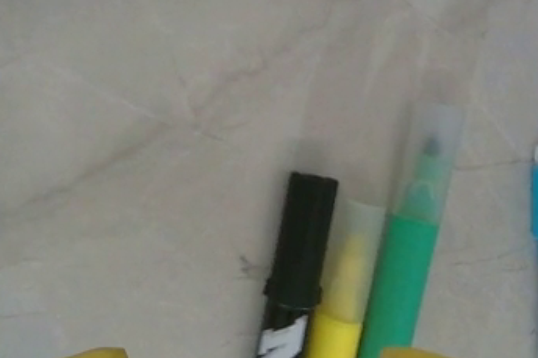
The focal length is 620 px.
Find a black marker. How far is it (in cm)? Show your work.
Pixel: (290, 319)
Endpoints: (257, 345), (304, 354)
Span in pixels = sqrt((304 - 257)^2 + (354 - 345)^2) = 48 px
True span ≈ 1.4 cm
Depth = focal length * true span / span in pixels = 620 * 1.4 / 48 = 18.1 cm
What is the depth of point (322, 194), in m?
0.18
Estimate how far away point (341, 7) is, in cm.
18.5
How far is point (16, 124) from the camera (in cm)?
17.0
